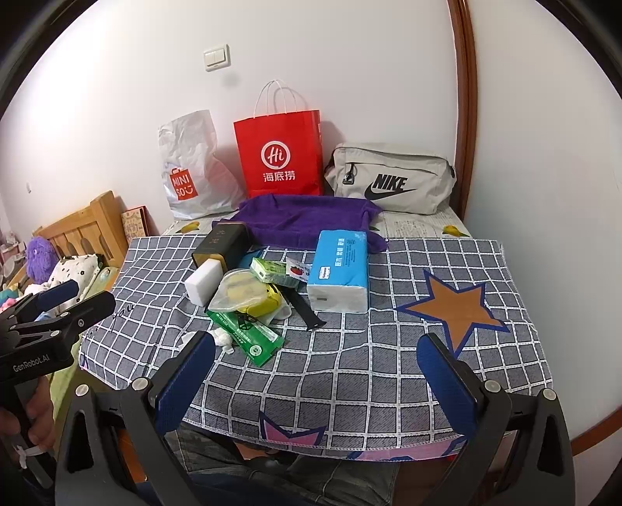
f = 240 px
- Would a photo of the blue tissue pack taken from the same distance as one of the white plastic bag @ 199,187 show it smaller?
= yes
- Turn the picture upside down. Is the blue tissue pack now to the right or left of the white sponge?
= left
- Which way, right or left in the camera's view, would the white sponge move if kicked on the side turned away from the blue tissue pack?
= right
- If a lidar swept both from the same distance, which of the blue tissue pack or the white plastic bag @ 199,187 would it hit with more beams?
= the white plastic bag
